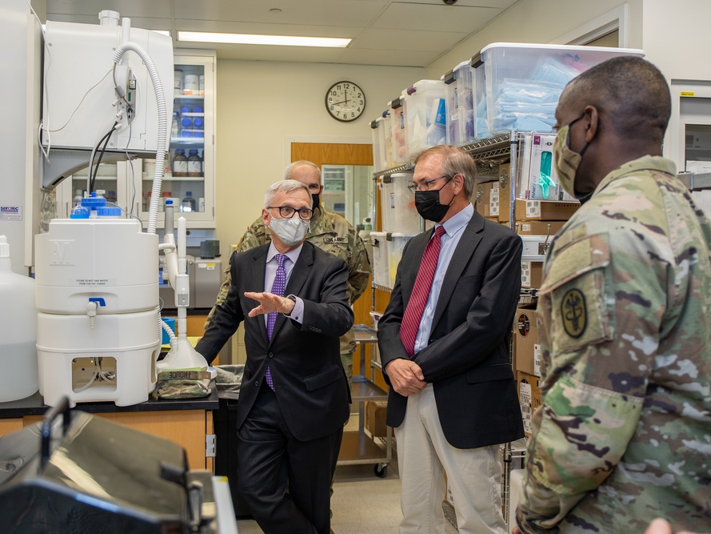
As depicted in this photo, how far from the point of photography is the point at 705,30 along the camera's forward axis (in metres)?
3.32

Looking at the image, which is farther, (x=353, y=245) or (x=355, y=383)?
(x=355, y=383)

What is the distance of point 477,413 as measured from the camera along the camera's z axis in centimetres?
210

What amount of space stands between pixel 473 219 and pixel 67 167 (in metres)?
1.41

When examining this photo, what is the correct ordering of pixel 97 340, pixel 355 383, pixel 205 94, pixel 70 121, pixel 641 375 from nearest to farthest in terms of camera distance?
1. pixel 641 375
2. pixel 97 340
3. pixel 70 121
4. pixel 355 383
5. pixel 205 94

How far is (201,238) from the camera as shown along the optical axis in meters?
5.52

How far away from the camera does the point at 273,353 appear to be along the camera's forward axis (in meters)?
2.17

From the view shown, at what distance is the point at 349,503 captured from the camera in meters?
3.33

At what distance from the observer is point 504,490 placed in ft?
8.39

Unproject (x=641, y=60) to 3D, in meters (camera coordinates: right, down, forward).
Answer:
(0.52, -0.38, 1.22)

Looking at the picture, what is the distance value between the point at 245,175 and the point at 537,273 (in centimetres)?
364

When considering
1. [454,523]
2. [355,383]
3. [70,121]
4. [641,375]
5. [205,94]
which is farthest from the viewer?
[205,94]

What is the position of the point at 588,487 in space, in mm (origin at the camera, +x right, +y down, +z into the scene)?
(403, 381, 1152)

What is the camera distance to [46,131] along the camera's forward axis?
85.0 inches

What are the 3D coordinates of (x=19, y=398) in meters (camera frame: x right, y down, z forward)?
(-1.00, 0.39, 1.95)

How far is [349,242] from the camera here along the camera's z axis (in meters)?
3.29

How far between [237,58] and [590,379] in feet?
17.1

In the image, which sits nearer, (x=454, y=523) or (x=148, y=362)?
(x=148, y=362)

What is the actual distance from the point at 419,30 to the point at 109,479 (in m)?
4.62

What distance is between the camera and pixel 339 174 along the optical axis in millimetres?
5991

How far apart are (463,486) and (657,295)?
1.24 m

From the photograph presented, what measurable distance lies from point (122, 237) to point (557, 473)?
4.14 feet

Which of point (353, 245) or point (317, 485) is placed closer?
point (317, 485)
